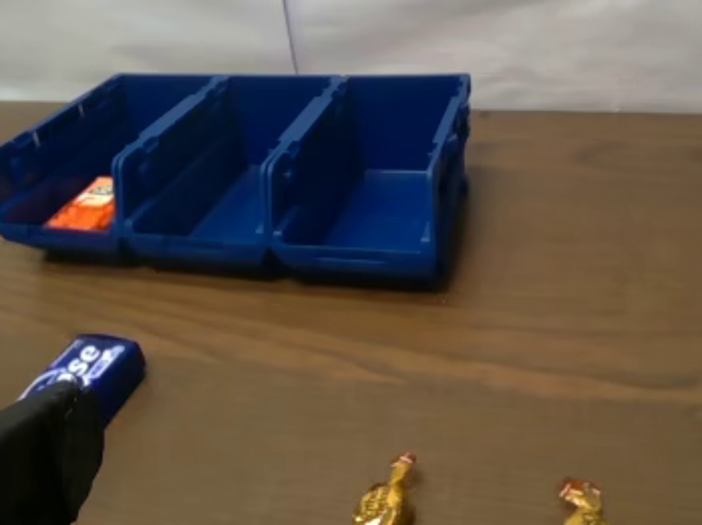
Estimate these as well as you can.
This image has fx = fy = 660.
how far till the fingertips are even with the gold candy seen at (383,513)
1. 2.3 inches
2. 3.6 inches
2. 3.6 inches
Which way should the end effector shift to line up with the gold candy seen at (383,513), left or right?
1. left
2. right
1. left
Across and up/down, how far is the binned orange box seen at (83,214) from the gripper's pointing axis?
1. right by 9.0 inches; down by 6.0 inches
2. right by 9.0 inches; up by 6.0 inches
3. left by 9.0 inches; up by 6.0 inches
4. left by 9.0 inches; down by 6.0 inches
4. left by 9.0 inches; down by 6.0 inches
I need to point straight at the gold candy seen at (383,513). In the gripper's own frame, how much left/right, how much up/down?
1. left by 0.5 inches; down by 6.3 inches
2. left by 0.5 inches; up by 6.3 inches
1. left by 0.5 inches; down by 6.3 inches
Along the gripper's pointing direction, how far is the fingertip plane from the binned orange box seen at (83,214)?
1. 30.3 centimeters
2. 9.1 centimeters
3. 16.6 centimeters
1. 30.3 centimeters
